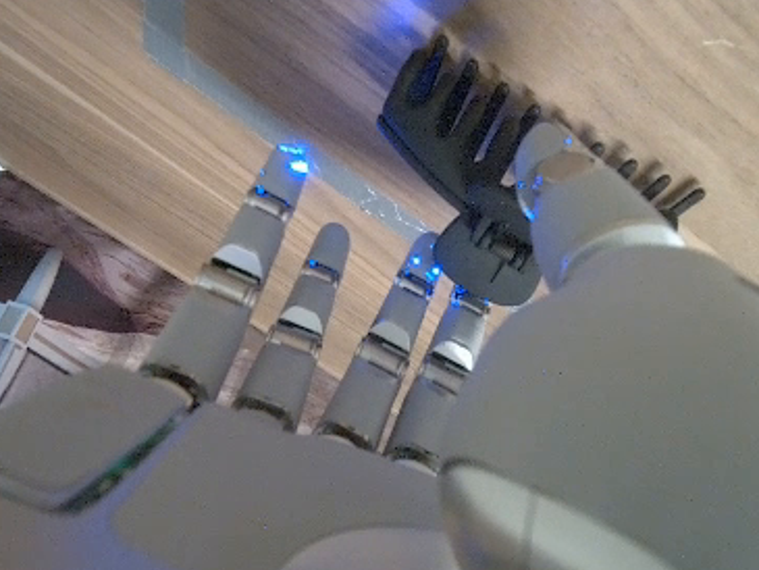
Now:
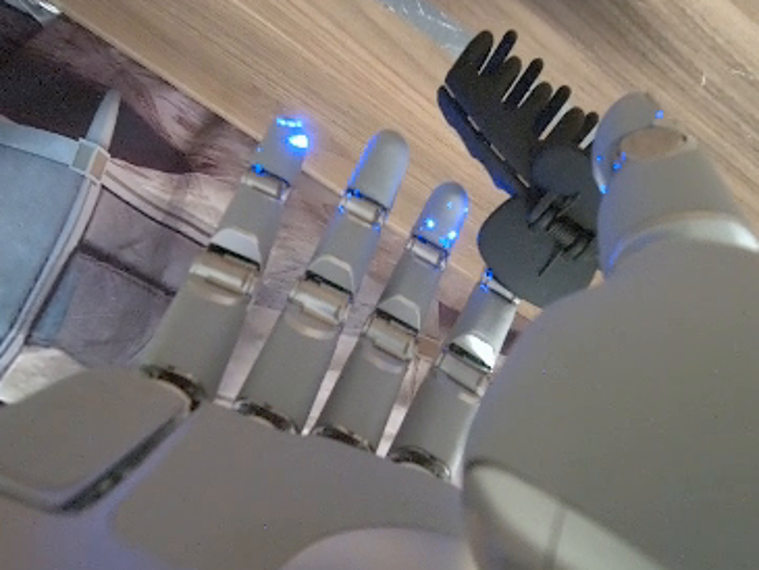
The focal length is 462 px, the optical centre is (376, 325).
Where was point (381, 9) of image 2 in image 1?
[356, 209]
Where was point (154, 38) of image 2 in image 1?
[108, 203]
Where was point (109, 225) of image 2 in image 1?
[30, 393]
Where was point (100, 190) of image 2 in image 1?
[25, 354]
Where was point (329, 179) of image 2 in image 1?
hidden
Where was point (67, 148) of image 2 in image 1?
out of view
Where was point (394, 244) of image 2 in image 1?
hidden
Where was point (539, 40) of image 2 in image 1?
hidden
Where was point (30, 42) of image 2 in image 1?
out of view
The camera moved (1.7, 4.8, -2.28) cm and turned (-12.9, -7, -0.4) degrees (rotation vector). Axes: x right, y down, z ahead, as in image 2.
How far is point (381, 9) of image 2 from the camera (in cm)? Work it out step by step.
Same point in image 1: (356, 209)
Lens distortion: small, but non-square pixels can throw off triangulation
Estimated depth ≈ 25.5 cm
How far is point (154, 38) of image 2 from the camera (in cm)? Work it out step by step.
Same point in image 1: (108, 203)
Lens distortion: small, but non-square pixels can throw off triangulation
Estimated depth ≈ 39.6 cm
